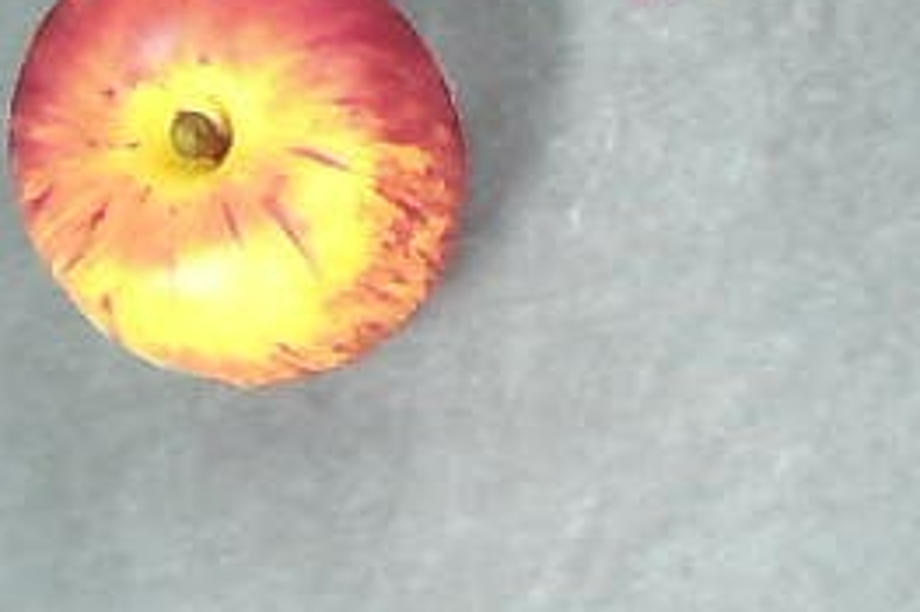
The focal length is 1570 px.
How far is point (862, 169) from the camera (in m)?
0.28
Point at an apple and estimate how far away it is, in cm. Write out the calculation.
Position in the image: (239, 159)
Opposite edges: (81, 312), (390, 3)
Span in the image = sqrt((390 - 81)**2 + (312 - 3)**2) = 437 px
True span ~ 7.2 cm
Depth = focal length * true span / span in the image = 1570 * 7.2 / 437 = 25.9 cm
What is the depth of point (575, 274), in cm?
29.5
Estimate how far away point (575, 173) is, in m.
0.29
